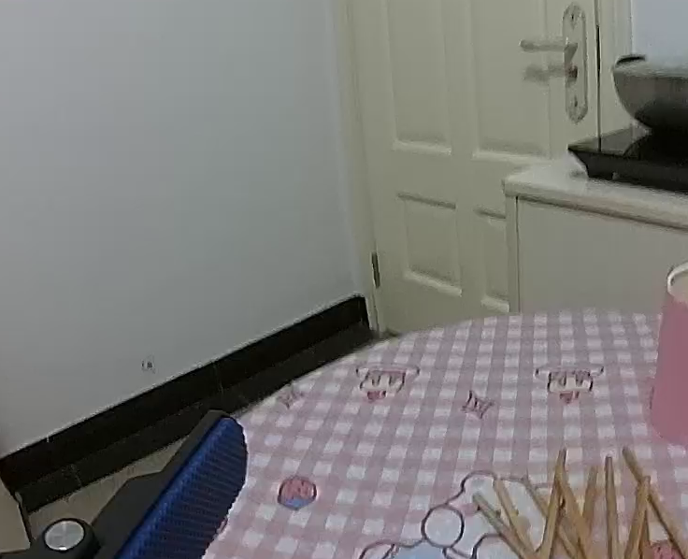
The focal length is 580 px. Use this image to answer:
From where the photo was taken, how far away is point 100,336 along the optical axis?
1524 mm

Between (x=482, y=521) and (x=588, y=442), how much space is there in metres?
0.100

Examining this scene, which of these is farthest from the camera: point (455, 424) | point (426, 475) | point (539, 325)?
point (539, 325)

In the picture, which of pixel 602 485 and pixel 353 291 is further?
pixel 353 291

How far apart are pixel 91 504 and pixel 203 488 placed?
154.7cm

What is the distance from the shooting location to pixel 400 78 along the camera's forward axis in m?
1.531

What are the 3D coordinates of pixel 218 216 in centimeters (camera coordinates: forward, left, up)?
(165.4, 37.0, 17.7)

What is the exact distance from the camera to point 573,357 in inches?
17.90

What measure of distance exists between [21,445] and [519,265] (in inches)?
56.95

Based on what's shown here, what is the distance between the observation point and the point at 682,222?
55.3 cm

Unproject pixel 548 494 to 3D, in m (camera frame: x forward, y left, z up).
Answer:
(0.323, -0.120, -0.134)

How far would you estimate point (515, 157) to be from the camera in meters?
1.313

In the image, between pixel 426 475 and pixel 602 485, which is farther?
pixel 426 475

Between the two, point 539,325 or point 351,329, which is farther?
point 351,329

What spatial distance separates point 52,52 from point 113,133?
277mm

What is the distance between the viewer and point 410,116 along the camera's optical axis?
1555 mm

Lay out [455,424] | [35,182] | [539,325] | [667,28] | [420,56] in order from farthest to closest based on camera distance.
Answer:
[420,56], [35,182], [667,28], [539,325], [455,424]

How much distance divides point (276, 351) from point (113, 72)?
3.252 feet

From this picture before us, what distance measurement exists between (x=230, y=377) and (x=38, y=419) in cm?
62.9

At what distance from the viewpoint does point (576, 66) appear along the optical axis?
108.2 cm

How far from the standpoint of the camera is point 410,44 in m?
1.456

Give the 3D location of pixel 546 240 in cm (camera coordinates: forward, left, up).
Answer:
(71.7, -26.1, 5.0)

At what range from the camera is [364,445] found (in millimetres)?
400
